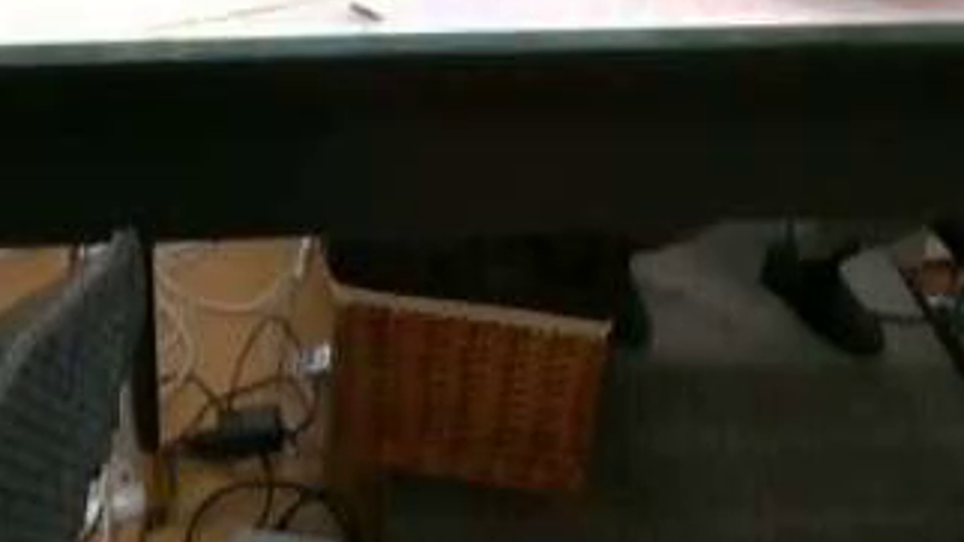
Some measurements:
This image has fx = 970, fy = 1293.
- If I'm looking through this camera, how far away is the wicker basket @ [450, 390]?
- 1.062 m
- Report the longest visible dimension of the wicker basket @ [450, 390].
- 0.293 m
